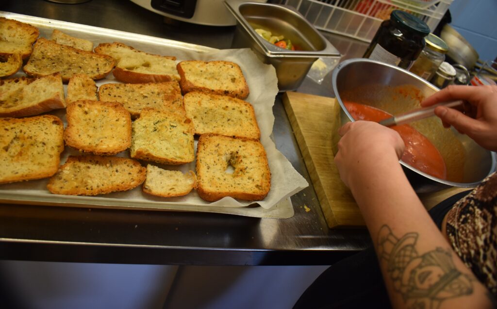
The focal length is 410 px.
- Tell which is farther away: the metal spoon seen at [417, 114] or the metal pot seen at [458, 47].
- The metal pot is farther.
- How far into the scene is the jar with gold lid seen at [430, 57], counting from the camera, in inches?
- The camera is 34.8 in from the jar with gold lid seen at [430, 57].
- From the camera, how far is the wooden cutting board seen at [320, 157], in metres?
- 0.682 m or so.
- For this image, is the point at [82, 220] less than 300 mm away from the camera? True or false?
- false
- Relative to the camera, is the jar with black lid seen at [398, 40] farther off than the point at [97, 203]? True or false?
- true
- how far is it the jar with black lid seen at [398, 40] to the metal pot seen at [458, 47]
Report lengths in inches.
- roughly 17.6 in
